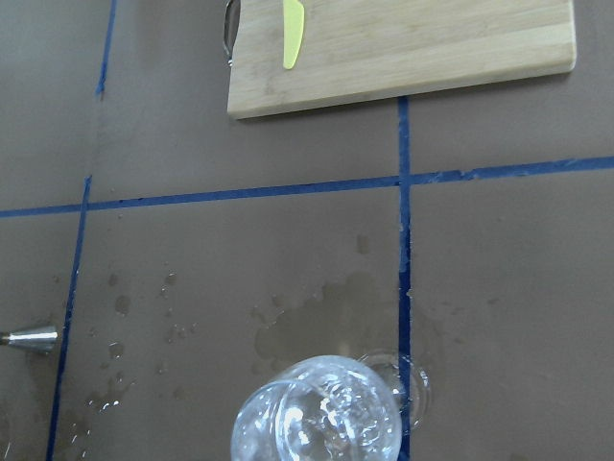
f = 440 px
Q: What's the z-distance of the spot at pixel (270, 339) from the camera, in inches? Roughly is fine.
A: 17 inches
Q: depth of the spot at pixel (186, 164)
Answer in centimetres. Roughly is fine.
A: 51 centimetres
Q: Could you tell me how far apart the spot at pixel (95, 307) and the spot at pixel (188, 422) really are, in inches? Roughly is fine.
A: 7 inches
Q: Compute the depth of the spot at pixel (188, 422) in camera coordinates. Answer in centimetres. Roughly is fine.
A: 44 centimetres
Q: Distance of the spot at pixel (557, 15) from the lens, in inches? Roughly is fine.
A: 15 inches
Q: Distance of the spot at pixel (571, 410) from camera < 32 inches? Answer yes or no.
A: yes
